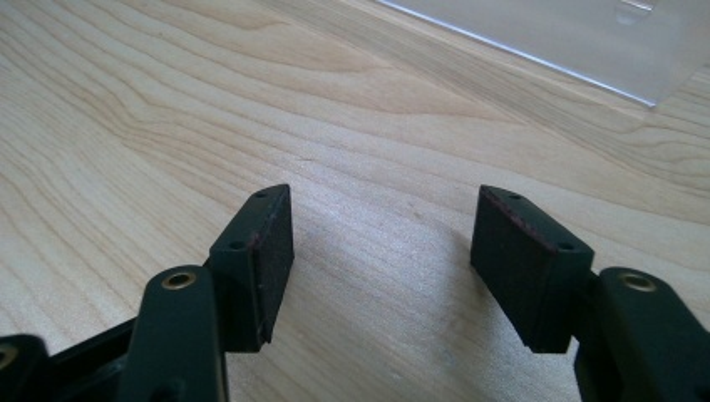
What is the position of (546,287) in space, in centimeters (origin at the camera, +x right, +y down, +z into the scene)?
(3.6, 1.6, 6.8)

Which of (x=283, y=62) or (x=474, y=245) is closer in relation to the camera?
(x=474, y=245)

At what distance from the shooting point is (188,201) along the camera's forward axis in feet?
0.396

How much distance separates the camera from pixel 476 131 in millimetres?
136

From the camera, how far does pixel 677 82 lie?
0.141 metres

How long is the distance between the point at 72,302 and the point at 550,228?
12.6 centimetres

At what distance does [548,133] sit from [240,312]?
0.124 meters

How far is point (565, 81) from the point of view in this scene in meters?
0.148

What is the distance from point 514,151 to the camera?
0.431 feet

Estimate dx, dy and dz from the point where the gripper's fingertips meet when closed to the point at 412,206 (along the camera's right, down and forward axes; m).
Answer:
(0.010, -0.005, 0.008)

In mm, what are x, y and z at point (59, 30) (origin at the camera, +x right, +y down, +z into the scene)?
(-133, -77, 163)

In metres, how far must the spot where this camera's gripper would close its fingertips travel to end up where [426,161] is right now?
0.031

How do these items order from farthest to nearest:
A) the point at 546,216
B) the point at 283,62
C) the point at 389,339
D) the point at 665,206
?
1. the point at 283,62
2. the point at 665,206
3. the point at 389,339
4. the point at 546,216

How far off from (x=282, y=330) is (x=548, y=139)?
4.48 inches

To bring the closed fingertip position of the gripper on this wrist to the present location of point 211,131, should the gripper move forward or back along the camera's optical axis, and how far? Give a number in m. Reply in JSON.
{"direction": "forward", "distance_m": 0.023}

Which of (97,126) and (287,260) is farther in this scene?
(97,126)

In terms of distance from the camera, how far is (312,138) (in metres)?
0.134

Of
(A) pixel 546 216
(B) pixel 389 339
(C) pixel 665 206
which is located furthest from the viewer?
(C) pixel 665 206

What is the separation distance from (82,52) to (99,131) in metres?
0.049

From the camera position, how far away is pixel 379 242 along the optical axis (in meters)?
0.114

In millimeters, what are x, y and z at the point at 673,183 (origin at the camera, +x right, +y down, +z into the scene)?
(111, -6, 125)

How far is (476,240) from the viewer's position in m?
0.104

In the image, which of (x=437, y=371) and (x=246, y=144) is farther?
(x=246, y=144)

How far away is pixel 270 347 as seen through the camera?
98 mm

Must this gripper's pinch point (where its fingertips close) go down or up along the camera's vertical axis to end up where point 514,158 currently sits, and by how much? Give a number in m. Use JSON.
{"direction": "up", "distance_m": 0.022}

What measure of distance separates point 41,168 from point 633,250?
0.655ft

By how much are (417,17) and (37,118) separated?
16.2cm
